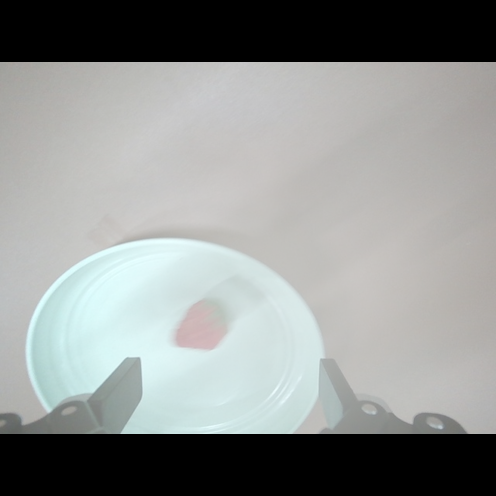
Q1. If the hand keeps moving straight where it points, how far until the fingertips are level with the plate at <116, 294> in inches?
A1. 1.6 inches.

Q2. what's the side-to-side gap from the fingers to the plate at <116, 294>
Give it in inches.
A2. Left 3.2 inches.

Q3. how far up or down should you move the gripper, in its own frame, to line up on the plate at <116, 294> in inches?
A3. Up 1.2 inches.

